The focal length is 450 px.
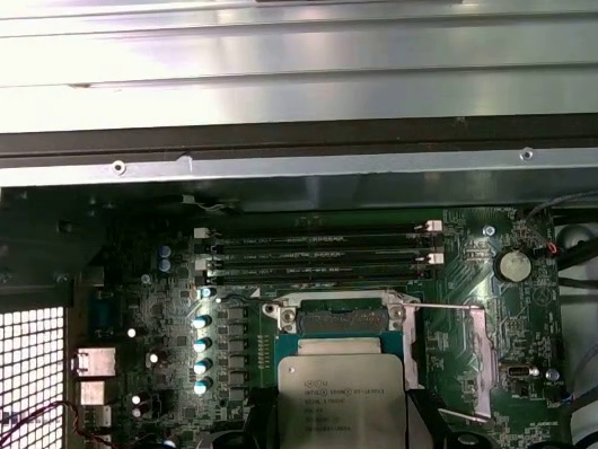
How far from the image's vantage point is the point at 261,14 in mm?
335

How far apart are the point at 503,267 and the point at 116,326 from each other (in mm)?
255

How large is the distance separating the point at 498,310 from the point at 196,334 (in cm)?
19.8

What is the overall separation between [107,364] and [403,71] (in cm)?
27.8

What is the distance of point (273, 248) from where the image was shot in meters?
0.30

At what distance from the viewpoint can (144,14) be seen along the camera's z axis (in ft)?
1.12

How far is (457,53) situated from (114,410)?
0.34 meters

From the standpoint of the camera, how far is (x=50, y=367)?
249mm

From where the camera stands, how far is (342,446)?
14.7 cm

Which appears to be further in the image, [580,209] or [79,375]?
[580,209]

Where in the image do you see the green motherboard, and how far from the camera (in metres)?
[463,296], 0.287 metres

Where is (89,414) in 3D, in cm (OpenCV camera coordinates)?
(-12.9, 11.7, 27.6)

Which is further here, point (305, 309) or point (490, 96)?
point (490, 96)

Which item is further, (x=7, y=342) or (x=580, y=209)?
(x=580, y=209)

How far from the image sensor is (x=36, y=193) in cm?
19.3

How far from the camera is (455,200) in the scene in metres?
0.28

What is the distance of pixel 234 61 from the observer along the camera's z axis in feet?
1.09

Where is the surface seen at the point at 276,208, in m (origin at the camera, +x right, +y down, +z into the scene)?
(-0.014, -0.011, 0.291)
